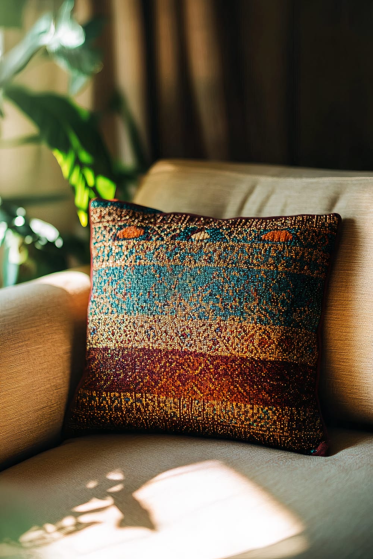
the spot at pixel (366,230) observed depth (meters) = 1.46
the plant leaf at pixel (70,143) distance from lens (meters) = 1.86
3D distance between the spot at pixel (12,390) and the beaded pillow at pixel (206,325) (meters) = 0.35
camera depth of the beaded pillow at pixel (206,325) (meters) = 1.37
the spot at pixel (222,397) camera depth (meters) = 1.36
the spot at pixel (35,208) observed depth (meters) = 1.91
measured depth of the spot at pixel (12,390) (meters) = 1.39
